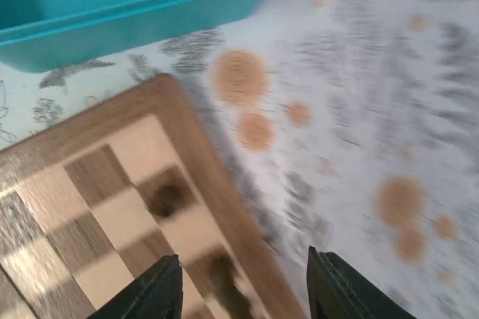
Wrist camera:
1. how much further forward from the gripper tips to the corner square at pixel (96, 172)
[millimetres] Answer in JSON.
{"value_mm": 89}
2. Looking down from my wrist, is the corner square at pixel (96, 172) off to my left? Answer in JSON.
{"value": true}
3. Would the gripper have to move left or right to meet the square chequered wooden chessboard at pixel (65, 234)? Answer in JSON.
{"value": "left"}
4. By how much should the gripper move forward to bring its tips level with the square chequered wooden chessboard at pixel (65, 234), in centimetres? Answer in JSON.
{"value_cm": 7.1}
